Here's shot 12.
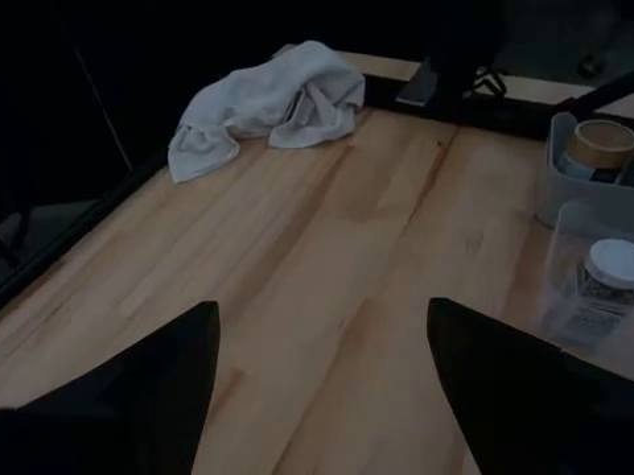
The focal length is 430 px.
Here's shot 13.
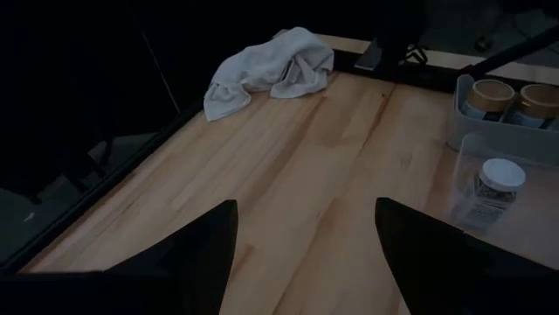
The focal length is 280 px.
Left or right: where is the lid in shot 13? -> Right
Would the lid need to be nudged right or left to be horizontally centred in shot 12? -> Left
